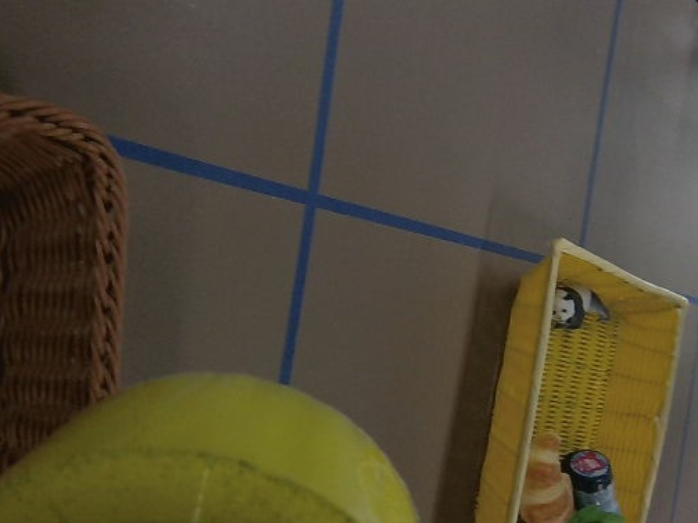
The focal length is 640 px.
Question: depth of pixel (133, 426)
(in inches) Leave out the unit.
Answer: 5

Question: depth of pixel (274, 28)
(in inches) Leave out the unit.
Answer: 16

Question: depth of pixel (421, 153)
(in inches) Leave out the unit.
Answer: 20

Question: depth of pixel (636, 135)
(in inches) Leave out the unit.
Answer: 27

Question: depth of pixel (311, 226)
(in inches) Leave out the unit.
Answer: 17

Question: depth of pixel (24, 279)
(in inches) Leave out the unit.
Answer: 13

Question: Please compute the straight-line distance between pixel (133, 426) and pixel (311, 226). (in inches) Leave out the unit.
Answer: 13

